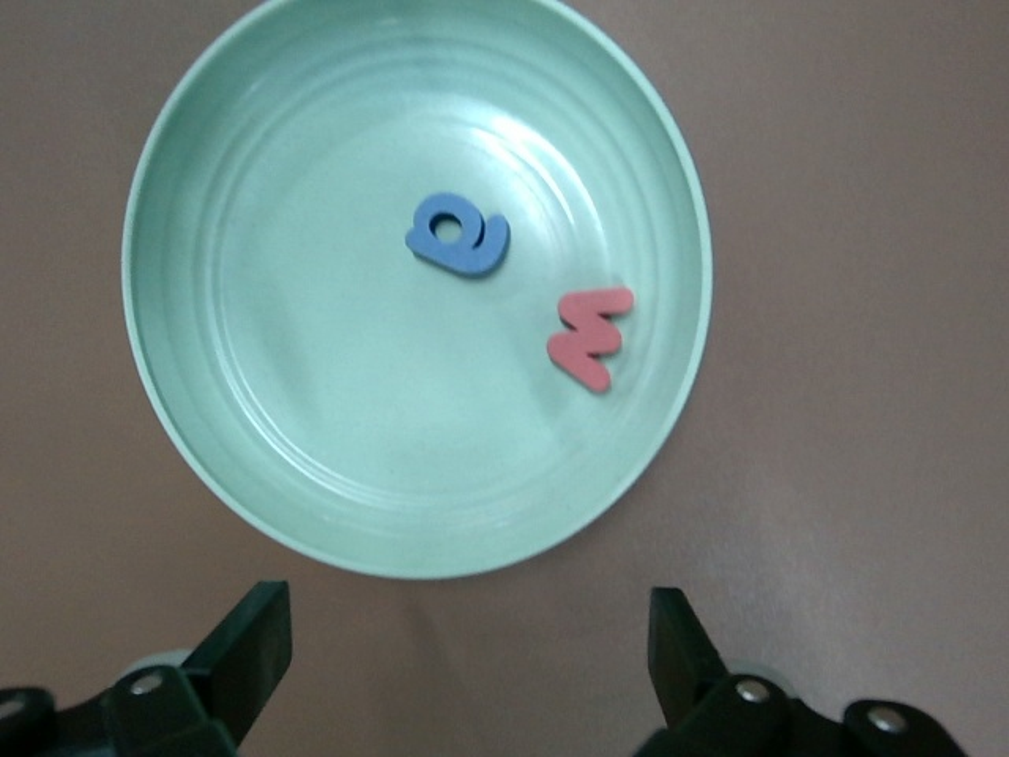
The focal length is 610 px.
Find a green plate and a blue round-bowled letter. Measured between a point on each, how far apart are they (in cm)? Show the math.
Green plate: at (191, 409), depth ≈ 22.1 cm
Blue round-bowled letter: at (459, 237), depth ≈ 21.2 cm
Offset across the image ≈ 11.5 cm
Depth offset = 22.1 − 21.2 = 0.9 cm
Distance = √(offset across the image² + depth offset²) = √(11.5² + 0.9²) = 11.5 cm
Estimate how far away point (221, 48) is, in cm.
19.7
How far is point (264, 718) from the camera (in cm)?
25.7
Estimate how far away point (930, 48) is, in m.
0.198
